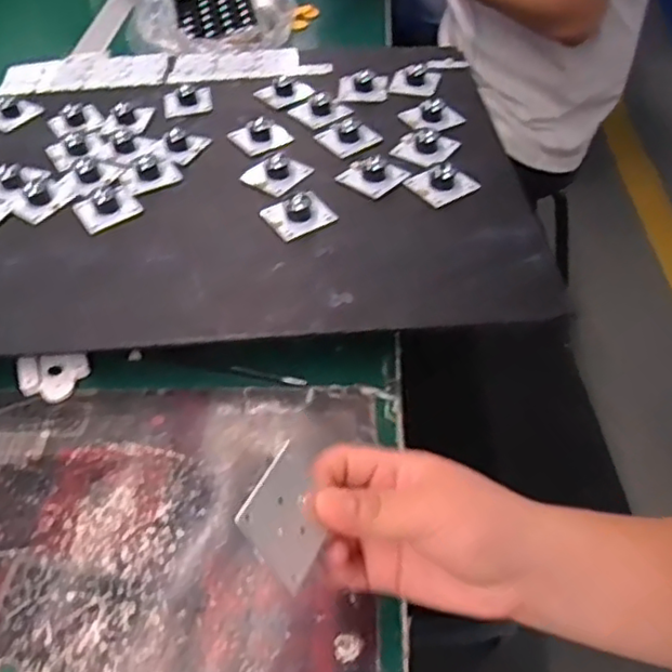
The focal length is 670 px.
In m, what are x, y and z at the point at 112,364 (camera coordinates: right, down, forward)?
(-0.157, 0.020, 0.466)

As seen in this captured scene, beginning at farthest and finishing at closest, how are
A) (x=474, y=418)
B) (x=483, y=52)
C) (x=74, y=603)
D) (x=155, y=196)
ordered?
(x=483, y=52) → (x=474, y=418) → (x=155, y=196) → (x=74, y=603)

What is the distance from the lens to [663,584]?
0.957ft

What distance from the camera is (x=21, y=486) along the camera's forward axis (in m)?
0.405

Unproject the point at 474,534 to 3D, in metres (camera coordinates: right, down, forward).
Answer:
(0.060, 0.086, 0.292)

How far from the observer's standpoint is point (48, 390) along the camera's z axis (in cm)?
44.9

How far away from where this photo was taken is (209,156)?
57.7cm

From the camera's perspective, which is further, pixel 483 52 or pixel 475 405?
pixel 483 52

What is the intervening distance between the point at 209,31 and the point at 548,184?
672mm

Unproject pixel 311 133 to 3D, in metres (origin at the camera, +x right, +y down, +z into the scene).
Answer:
(-0.022, -0.181, 0.599)

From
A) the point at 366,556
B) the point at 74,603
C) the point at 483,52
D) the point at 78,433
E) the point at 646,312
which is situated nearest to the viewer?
the point at 366,556

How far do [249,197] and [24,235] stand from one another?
176 mm

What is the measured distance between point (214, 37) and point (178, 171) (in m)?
0.314

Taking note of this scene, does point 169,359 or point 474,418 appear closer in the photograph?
point 169,359

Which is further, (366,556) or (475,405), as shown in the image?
(475,405)

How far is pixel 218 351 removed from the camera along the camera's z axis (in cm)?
46.9

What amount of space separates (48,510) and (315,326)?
0.195 meters

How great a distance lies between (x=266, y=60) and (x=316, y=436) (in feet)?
1.550

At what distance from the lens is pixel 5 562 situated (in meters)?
0.371

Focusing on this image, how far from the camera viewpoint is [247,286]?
461 mm

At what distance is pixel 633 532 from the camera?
316mm

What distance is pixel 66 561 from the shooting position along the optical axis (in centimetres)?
37.0

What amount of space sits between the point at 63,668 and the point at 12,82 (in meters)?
0.619
